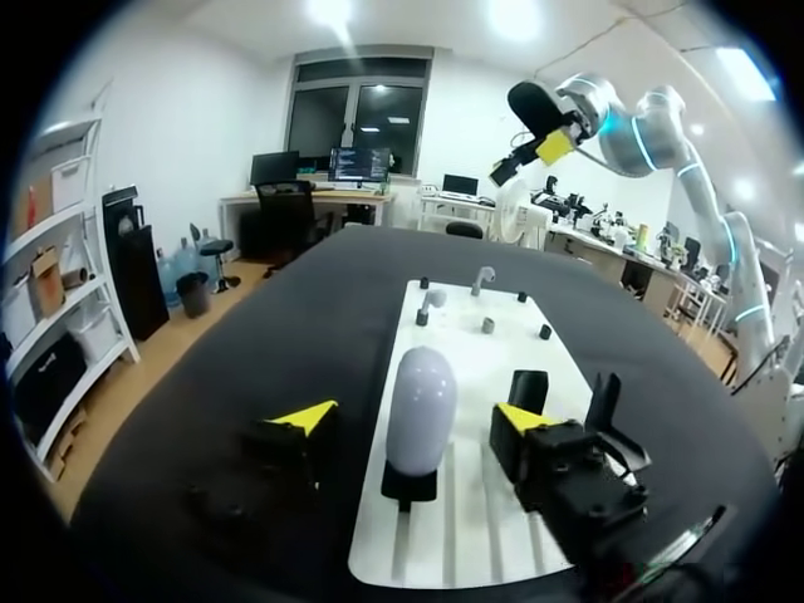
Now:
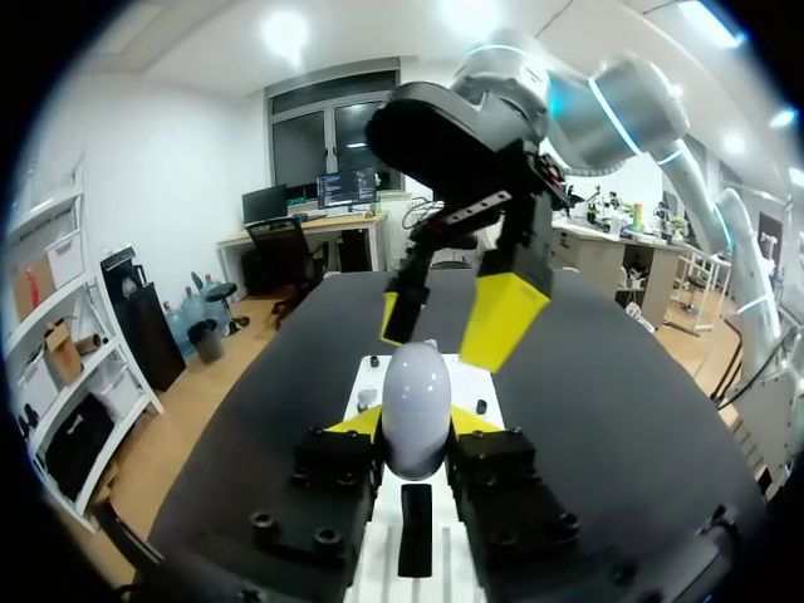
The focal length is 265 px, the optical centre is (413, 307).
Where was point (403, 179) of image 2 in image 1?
[417, 165]
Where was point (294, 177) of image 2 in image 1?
[306, 148]
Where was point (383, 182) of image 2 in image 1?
[396, 165]
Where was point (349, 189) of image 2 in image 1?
[362, 165]
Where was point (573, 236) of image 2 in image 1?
[578, 243]
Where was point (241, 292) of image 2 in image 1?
[235, 252]
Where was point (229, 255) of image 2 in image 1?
[229, 213]
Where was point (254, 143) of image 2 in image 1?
[273, 107]
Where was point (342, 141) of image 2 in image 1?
[360, 119]
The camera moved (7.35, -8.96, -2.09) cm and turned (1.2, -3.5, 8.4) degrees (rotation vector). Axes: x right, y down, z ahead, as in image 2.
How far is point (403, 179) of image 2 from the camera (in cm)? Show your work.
Same point in image 1: (417, 165)
Lens distortion: too large to triangulate
Depth ≈ 254.2 cm
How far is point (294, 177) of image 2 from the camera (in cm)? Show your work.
Same point in image 1: (306, 148)
Lens distortion: too large to triangulate
Depth ≈ 266.6 cm
